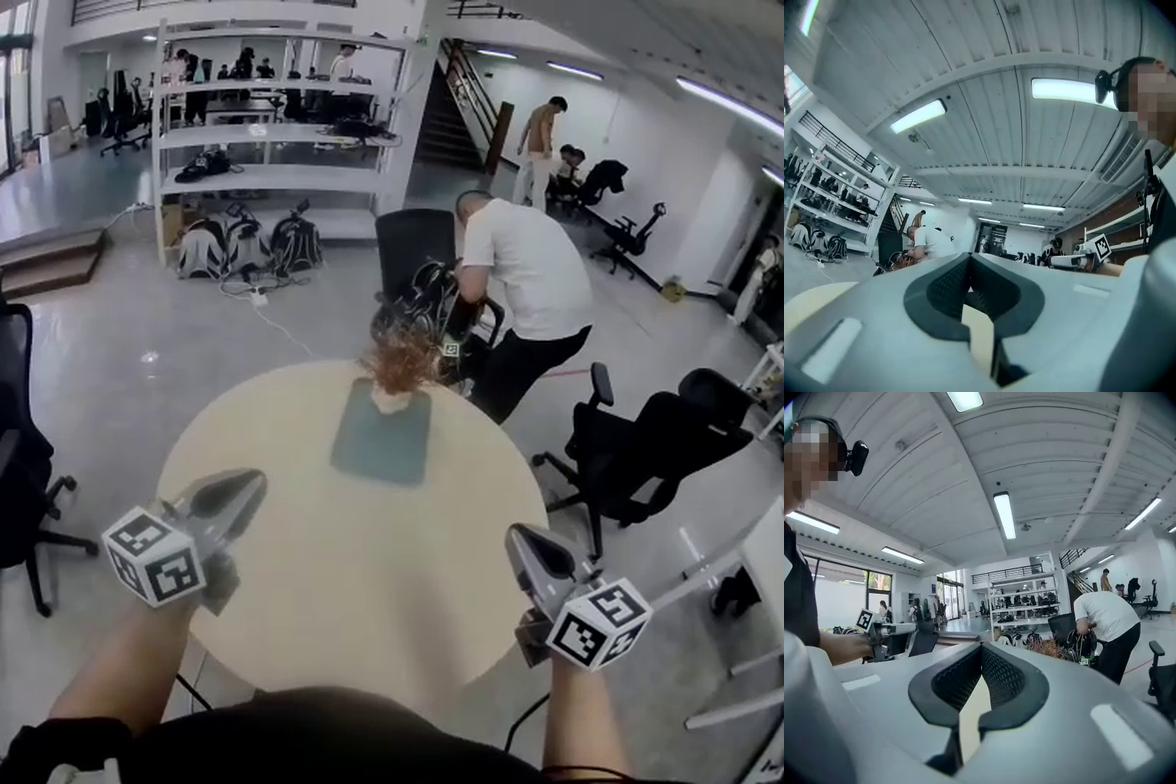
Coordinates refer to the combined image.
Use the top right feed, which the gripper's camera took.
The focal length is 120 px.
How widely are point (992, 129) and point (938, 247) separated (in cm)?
188.1

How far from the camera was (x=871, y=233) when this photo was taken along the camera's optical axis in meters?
2.218

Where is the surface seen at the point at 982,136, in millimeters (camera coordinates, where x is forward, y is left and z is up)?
(1947, -61, 1068)

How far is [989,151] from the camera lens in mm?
2257

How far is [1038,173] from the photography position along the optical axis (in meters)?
2.274

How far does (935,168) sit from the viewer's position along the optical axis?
10.535 feet

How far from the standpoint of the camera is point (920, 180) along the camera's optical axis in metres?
3.900

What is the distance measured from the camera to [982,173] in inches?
108.30

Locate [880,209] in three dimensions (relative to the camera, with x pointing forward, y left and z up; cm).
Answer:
(245.7, 267.5, -37.2)

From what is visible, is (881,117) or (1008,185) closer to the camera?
(881,117)

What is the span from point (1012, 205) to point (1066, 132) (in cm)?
326.9

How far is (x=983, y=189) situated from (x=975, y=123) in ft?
7.994

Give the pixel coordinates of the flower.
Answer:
[902, 261]

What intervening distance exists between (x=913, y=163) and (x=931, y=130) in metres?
1.786

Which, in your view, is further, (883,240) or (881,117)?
(881,117)

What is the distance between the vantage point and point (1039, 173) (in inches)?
89.34

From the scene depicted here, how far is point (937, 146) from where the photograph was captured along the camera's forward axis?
2420 mm

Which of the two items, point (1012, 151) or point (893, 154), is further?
point (893, 154)
